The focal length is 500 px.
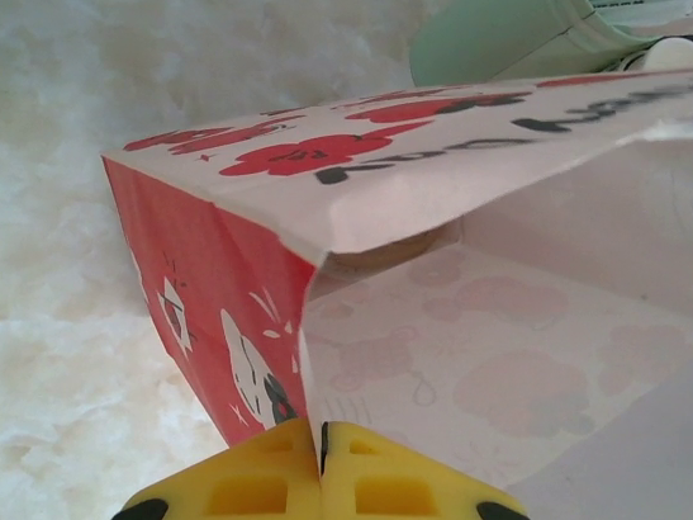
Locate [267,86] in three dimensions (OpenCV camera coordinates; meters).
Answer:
(-0.058, -0.128, 0.367)

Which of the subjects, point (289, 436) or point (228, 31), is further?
point (228, 31)

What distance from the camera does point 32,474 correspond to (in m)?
0.279

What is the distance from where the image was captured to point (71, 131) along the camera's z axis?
12.11 inches

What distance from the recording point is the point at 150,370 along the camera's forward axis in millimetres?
312

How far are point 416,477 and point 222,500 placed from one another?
1.10 inches

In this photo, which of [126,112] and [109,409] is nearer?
[109,409]

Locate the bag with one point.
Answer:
(237,274)

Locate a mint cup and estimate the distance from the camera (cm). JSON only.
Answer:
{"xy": [504, 20], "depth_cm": 32.7}

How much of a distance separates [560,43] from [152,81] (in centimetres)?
26.4

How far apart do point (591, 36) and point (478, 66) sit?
8.2 cm

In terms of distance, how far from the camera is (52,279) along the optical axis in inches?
11.58

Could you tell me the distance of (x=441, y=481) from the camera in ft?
0.230

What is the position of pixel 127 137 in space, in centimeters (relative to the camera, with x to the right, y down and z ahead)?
(-14.5, -8.1, 32.1)

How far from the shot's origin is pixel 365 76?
0.402 meters

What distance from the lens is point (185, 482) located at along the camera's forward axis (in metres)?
0.067

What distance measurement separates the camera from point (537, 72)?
0.341 metres

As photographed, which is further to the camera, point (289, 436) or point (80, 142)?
point (80, 142)

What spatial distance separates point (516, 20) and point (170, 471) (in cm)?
36.1
